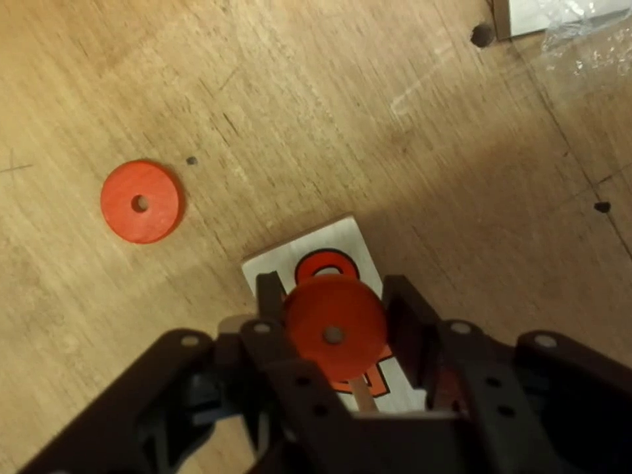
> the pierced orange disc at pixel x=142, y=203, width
4 cm
